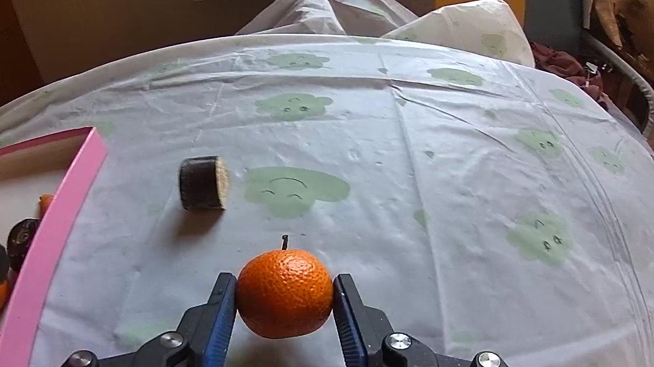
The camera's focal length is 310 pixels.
Input: Picture a shutter sliding down over the image from the top. Which gets covered first: the small orange near [284, 293] or the dark cut chunk?
Output: the dark cut chunk
Input: If a banner gradually covered the image from the bottom up, which of the small orange near [284, 293] or the dark cut chunk would be hidden first?
Output: the small orange
Input: Suppose the picture is shown in a mirror. Does the dark cut chunk then appear on the left?
Output: no
Input: First claim: the dark cut chunk is closer to the camera than the small orange near [284, 293]. Second claim: the small orange near [284, 293] is closer to the camera than the dark cut chunk. Which should be rejected, the second claim or the first claim?
Output: the first claim
